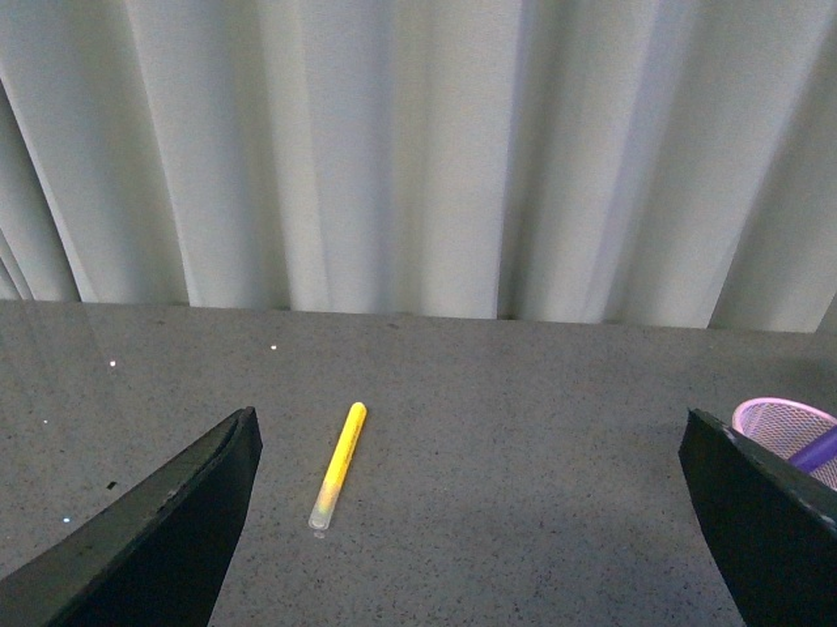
> Operator question: is the yellow marker at 323,508 on the right of the gripper? Answer yes or no.
no
> wrist view, how much up or down to line the jaws with the yellow marker at 323,508? Answer in centimetres. Count down as positive.
25.7
> What advance is still needed to bring the fingertips level with the yellow marker at 323,508? Answer in centimetres.
19.8
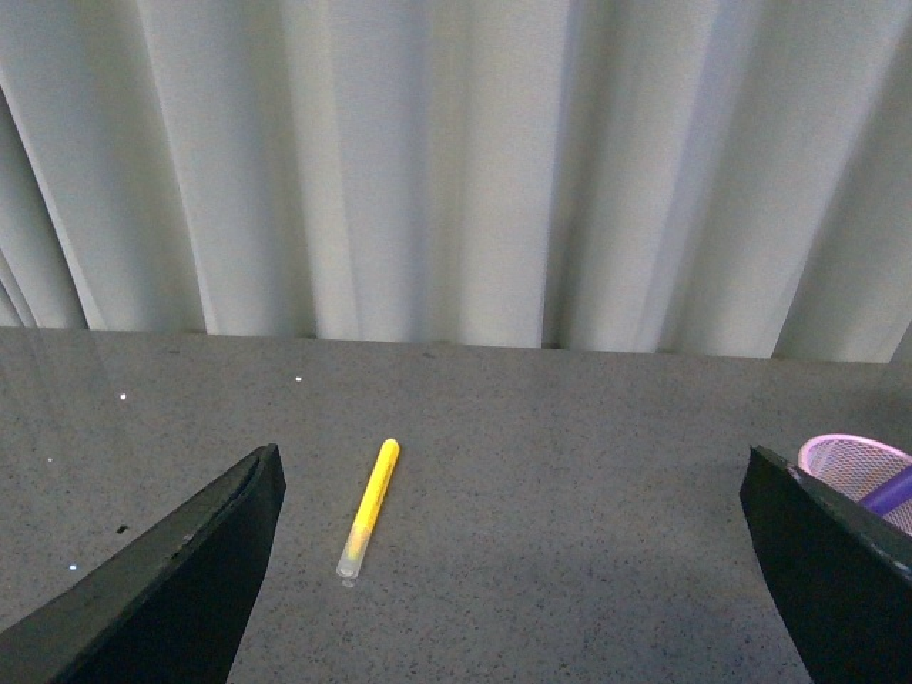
> Operator question: is the yellow marker at 352,555 on the right of the gripper? Answer yes or no.
no
> wrist view, how much up or down to line the jaws with the yellow marker at 352,555? Answer in centimetres. Count down as positive.
25.7
> What advance is still needed to bring the fingertips level with the yellow marker at 352,555? Answer in centimetres.
19.8
